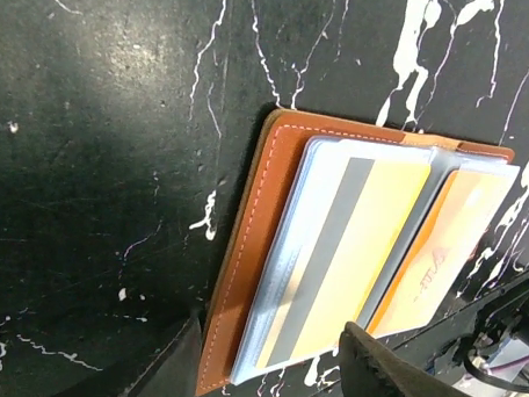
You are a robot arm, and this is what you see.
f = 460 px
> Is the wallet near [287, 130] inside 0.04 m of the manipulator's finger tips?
No
